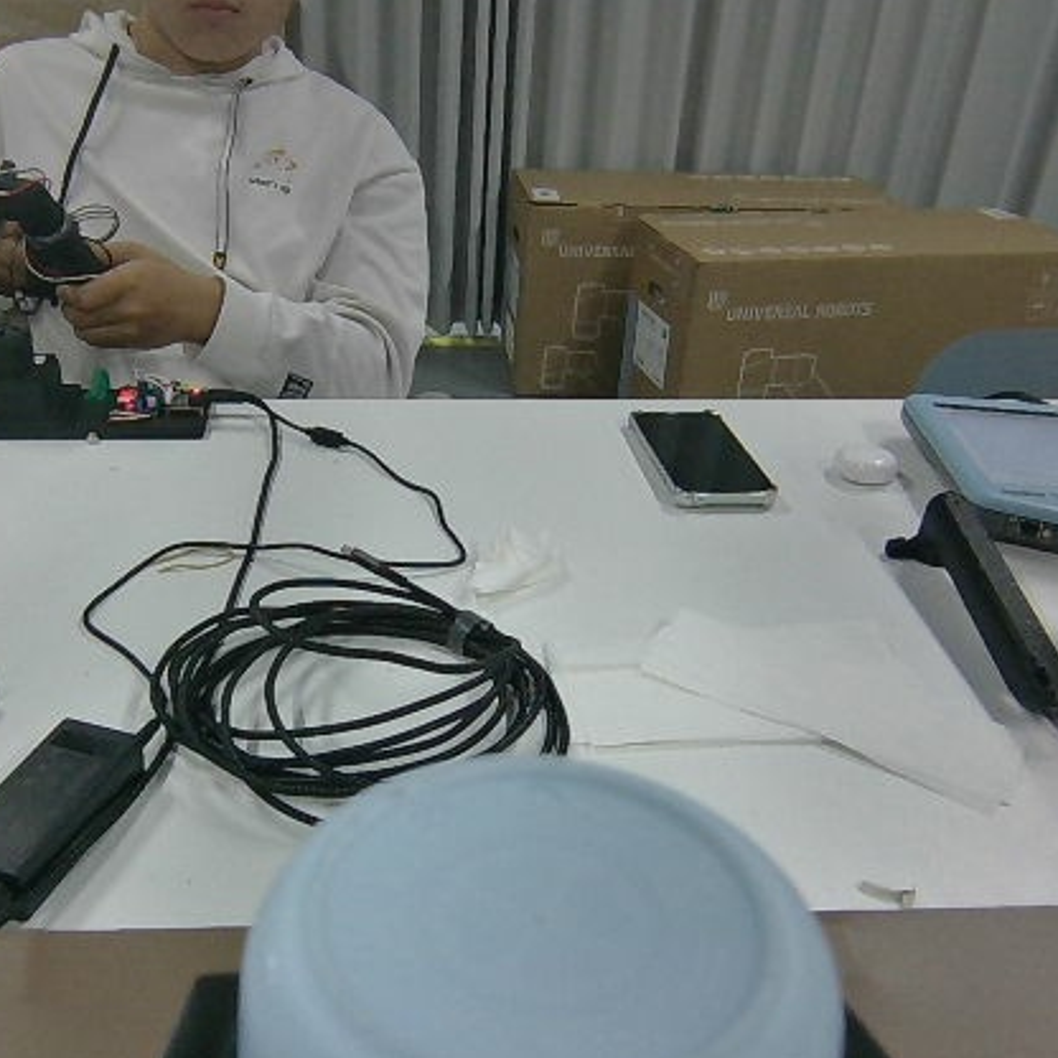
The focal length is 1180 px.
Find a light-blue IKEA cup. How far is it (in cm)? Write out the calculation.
Position in the image: (540, 988)
Opposite edges: (240, 984), (838, 984)
Span in the image = 838 - 240 = 598 px
Real span ~ 5.7 cm
Depth = focal length * real span / span in the image = 1180 * 5.7 / 598 = 11.2 cm
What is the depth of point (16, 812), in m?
0.547
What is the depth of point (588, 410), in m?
1.043
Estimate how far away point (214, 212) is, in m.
1.257
